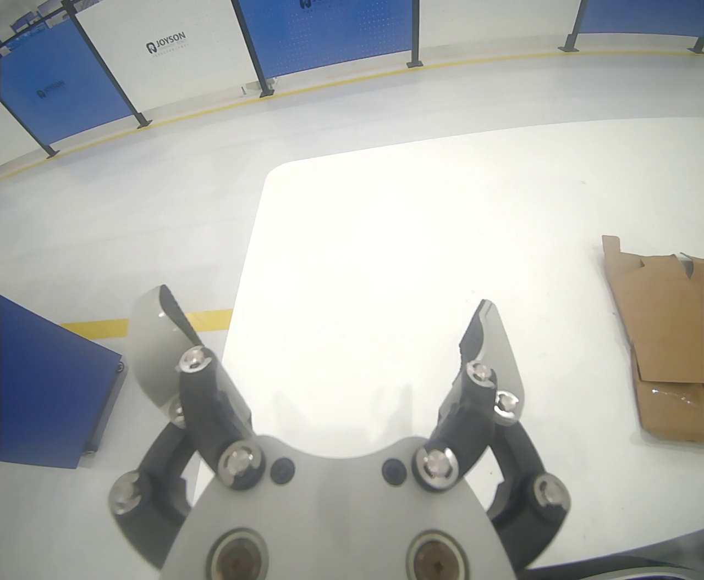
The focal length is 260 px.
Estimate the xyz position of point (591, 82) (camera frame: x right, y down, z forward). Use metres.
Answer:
(1.972, -1.642, 1.851)

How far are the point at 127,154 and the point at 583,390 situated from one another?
3.591m

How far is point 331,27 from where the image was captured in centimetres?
219.6

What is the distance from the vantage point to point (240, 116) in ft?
8.124

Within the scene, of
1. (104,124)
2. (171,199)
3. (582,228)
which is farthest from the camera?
(104,124)

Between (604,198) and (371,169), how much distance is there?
0.361 metres

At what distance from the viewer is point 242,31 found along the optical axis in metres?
2.204

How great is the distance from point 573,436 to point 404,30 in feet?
10.340

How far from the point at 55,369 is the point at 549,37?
4.070 meters

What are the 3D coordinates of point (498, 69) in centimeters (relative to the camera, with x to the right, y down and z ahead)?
(137.0, -192.8, 216.2)

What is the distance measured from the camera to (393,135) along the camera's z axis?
1827mm

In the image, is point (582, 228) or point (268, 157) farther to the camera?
point (268, 157)

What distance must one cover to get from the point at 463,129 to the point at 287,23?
72.96 inches

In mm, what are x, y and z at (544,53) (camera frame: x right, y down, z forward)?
(1902, -2228, 2237)

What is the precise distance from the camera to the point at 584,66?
2014 mm

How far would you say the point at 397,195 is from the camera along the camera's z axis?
42.9cm

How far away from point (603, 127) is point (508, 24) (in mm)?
2789

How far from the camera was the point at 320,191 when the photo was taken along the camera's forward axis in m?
0.469

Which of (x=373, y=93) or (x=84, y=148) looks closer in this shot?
(x=373, y=93)

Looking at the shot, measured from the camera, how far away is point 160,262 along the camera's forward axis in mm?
1543

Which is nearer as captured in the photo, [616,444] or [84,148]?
[616,444]

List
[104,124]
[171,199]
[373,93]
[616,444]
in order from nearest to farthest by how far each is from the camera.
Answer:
[616,444]
[171,199]
[373,93]
[104,124]

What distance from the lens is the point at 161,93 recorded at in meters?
2.633
